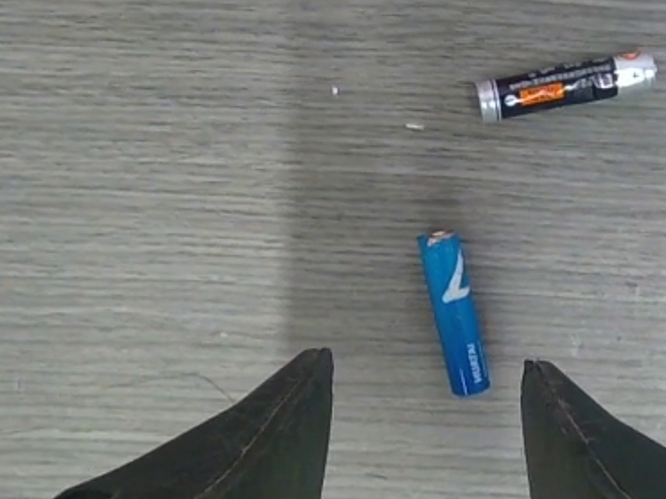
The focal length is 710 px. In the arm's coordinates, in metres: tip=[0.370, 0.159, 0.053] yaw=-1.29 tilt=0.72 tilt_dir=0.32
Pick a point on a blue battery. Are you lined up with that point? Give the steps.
Blue battery: at (440, 248)
Going straight down, the gripper lands at: (431, 335)
Gap right in the picture ≈ 0.003 m
Gap up in the picture ≈ 0.023 m
Picture right, in the arm's axes = (cos(yaw), sin(yaw)) = (cos(-1.29), sin(-1.29)) = (0.277, -0.961)
Picture up, in the arm's axes = (-sin(yaw), cos(yaw)) = (0.961, 0.277)
Move = gap right × picture right + gap up × picture up = 0.003 × (0.277, -0.961) + 0.023 × (0.961, 0.277) = (0.023, 0.003) m
New position = tip + move = (0.370, 0.159) + (0.023, 0.003) = (0.393, 0.162) m
Length of the move = √(0.023² + 0.003²) = 0.023 m
Lined up (within 0.02 m)? 0.023 ≥ 0.02, so no
